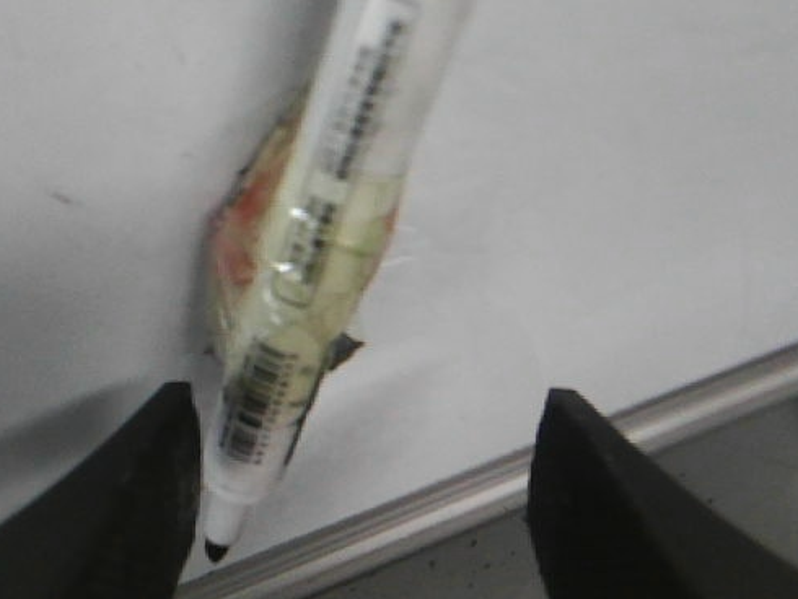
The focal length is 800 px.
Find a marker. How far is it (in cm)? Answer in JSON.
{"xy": [302, 231], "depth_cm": 11.0}
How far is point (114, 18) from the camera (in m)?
0.105
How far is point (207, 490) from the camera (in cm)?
15.4
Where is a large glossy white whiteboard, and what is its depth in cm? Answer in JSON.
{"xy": [650, 199], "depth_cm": 16.4}
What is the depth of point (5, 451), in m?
0.139
